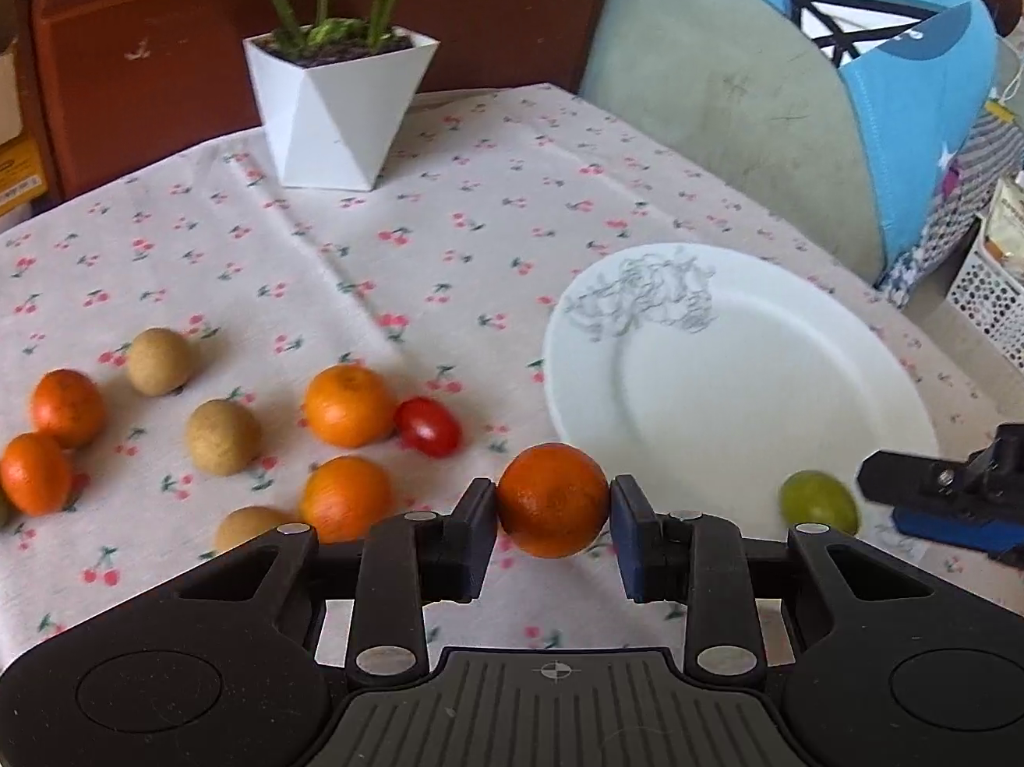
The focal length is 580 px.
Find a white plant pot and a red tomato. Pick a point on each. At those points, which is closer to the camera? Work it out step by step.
White plant pot: at (339, 106), depth ~ 26.5 cm
Red tomato: at (426, 427), depth ~ 20.1 cm
Compare the depths: 20.1 < 26.5
Closer to the camera: red tomato
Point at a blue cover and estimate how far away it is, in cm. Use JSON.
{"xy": [897, 105], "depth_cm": 32.8}
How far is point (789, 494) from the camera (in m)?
0.207
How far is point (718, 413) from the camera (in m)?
0.250
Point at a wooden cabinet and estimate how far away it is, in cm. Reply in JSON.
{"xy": [167, 32], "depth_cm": 23.9}
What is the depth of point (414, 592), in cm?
7.6
